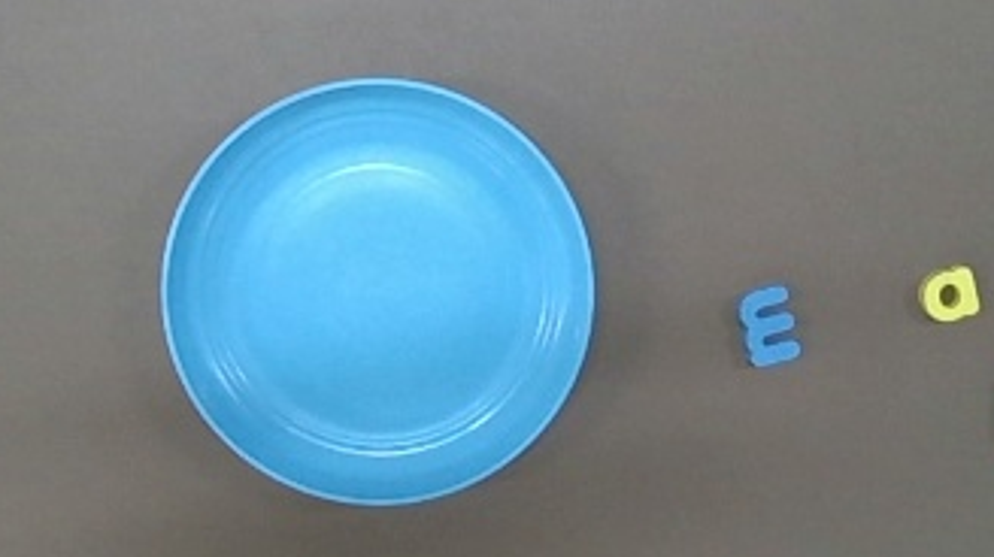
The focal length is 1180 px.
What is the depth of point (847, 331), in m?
0.565
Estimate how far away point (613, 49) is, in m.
0.550
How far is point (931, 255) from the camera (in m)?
0.561
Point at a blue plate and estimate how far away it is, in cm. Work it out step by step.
Position in the image: (377, 252)
Edge pixels: (165, 292), (592, 292)
Size in pixels = 592 - 165 = 427 px
Actual size ≈ 19.5 cm
Distance from the camera = focal length · actual size / size in pixels = 1180 · 19.5 / 427 = 53.9 cm
